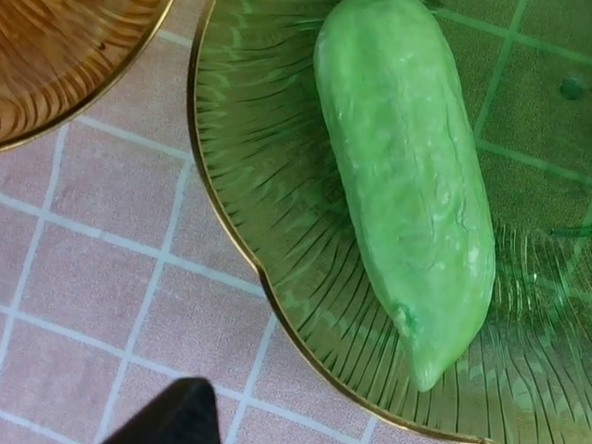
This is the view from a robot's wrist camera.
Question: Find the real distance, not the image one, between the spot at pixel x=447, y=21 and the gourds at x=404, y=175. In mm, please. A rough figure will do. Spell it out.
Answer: Seventy-three millimetres.

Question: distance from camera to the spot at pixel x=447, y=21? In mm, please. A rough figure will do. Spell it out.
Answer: Two hundred eighty-five millimetres.

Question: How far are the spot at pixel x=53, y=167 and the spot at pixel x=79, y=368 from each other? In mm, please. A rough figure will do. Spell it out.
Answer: Seventy-six millimetres.

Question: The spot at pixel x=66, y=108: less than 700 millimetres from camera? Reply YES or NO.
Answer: YES.

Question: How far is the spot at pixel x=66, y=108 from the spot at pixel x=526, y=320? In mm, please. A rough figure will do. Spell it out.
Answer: One hundred seventy-five millimetres.

